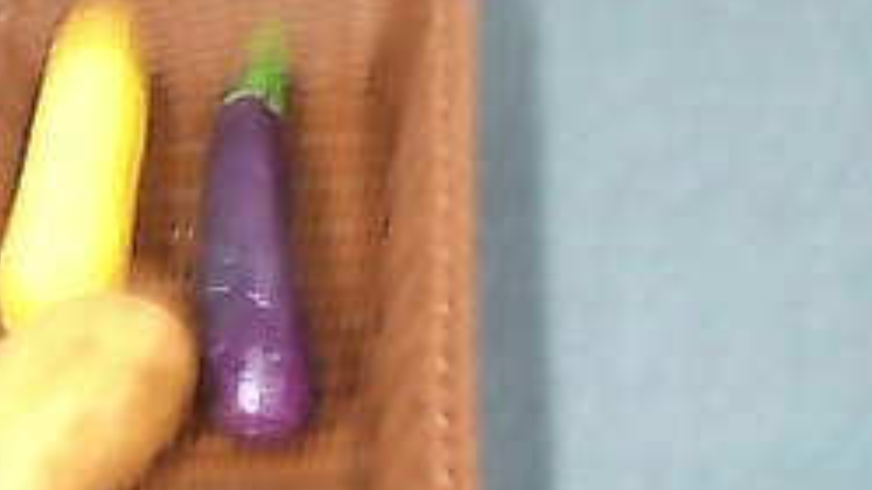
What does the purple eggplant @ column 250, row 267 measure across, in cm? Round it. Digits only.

3

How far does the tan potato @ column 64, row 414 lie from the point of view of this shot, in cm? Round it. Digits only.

47

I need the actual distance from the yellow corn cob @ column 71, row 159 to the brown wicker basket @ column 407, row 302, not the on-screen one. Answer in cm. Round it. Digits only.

13

